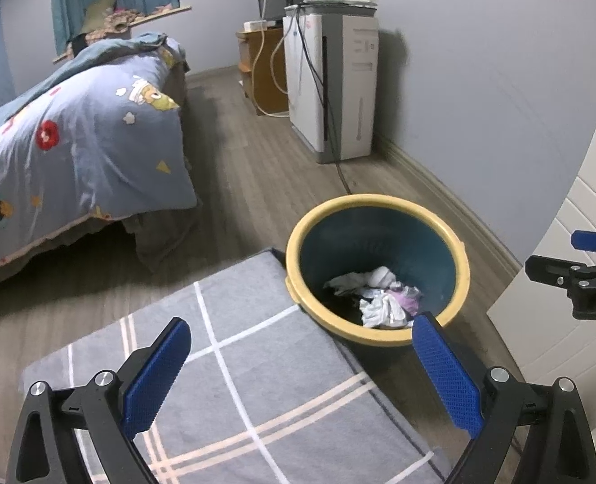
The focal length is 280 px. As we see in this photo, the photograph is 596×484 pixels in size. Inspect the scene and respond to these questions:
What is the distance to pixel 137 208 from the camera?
56.8 centimetres

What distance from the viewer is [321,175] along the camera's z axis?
0.978 meters

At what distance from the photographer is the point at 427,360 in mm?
90

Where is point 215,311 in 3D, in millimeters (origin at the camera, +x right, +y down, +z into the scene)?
(-110, 93, 352)

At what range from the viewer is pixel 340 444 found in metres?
0.228

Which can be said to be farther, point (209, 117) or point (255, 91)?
point (209, 117)

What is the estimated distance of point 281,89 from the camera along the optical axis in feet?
4.406

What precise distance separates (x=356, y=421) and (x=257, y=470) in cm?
11.9

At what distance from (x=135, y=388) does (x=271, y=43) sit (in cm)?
152.2

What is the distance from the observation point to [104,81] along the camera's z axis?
17.86 inches

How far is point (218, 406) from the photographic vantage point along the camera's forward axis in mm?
265

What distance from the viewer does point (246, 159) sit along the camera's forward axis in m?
1.089

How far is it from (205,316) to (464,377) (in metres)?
0.338

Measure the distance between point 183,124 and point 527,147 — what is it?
1.662 meters

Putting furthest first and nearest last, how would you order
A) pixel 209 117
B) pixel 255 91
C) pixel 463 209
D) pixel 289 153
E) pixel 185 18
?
pixel 185 18, pixel 209 117, pixel 255 91, pixel 289 153, pixel 463 209

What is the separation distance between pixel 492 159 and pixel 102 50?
1.081m

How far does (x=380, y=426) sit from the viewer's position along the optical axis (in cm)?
23.5

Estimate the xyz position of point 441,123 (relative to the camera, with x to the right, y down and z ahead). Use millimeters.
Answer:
(431, -356, 696)

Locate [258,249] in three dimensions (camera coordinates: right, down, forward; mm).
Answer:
(-107, 21, 742)

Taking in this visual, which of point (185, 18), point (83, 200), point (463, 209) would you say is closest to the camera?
point (83, 200)

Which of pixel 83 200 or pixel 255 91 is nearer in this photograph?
pixel 83 200

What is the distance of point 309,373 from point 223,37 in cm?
316.1
